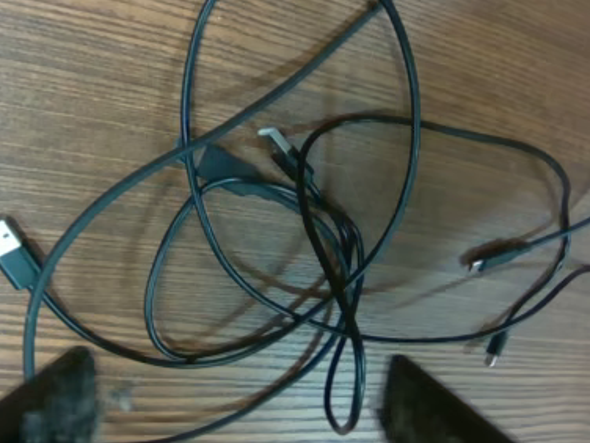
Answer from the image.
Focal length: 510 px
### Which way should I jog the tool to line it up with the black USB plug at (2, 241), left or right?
Left

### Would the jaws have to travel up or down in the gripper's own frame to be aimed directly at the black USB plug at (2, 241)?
Down

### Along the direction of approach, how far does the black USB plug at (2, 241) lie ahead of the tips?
4.1 in

